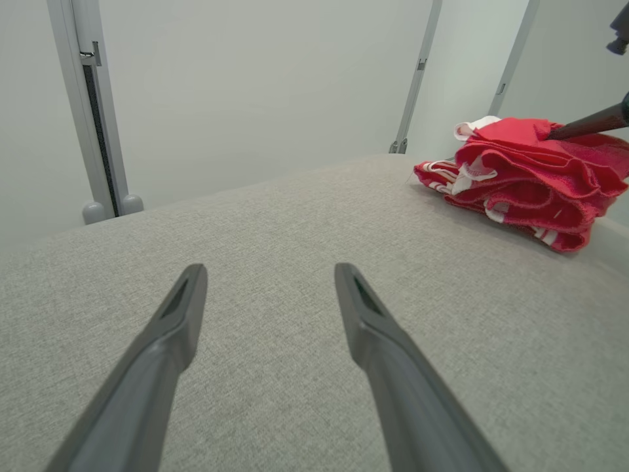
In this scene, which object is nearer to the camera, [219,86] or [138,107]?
[138,107]

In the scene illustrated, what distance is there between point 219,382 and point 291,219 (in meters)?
0.19

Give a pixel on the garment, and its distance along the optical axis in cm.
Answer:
(533,177), 33.2 cm

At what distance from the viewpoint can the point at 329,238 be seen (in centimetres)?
30.2

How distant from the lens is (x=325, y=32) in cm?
80.1

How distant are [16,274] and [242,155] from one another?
614 millimetres

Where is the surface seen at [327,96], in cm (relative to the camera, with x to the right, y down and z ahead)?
(3.5, -38.3, 90.7)

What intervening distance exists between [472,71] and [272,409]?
138.0cm

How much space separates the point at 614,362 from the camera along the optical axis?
0.728 feet

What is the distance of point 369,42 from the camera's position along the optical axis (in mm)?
925

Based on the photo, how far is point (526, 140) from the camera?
358 mm

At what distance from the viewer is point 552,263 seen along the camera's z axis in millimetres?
317

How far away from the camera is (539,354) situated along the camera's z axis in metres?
0.21

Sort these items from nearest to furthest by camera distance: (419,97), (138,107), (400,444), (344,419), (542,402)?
(400,444) → (344,419) → (542,402) → (138,107) → (419,97)

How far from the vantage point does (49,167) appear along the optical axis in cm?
50.1

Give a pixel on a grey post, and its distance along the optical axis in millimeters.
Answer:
(87, 99), 507 millimeters

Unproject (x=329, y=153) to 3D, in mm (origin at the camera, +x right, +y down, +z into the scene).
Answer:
(43, -256, 1016)

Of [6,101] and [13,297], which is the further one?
[6,101]

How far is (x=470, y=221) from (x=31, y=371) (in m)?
0.40
